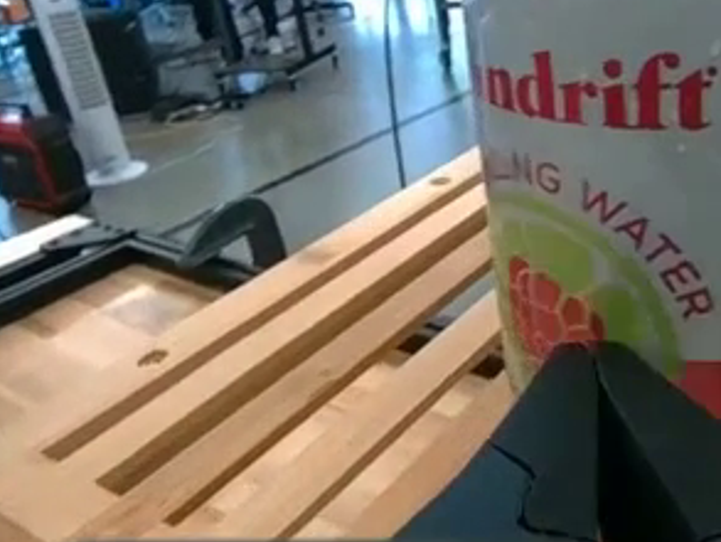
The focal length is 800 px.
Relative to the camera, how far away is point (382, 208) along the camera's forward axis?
1.020ft

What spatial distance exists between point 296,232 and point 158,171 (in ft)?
3.72

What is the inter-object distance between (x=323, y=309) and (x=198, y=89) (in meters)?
4.58

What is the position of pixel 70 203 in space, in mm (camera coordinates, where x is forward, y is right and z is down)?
(3554, -1163, -284)

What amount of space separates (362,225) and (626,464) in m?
0.23

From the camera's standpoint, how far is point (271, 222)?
28.79 inches

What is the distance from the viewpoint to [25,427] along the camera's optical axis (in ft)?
0.76

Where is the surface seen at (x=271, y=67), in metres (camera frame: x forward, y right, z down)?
(4.689, -0.487, -1.163)

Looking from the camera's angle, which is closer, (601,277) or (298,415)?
(601,277)

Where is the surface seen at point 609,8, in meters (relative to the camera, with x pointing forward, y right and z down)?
(0.087, 0.028, -0.030)

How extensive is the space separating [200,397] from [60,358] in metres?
0.44

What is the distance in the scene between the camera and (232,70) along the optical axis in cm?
465.4

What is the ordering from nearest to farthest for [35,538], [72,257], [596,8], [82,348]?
[596,8]
[35,538]
[82,348]
[72,257]

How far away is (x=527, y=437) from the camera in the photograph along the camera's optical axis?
7.5 cm

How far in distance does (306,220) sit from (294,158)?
71.0 cm

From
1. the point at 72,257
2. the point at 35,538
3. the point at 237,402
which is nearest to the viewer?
the point at 35,538

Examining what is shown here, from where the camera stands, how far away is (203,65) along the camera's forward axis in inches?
193.24

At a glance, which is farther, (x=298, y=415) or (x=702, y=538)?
(x=298, y=415)

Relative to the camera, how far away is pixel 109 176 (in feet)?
12.44

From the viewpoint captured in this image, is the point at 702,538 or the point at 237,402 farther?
the point at 237,402

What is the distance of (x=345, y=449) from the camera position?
19.3 centimetres

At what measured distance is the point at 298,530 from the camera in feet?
0.58
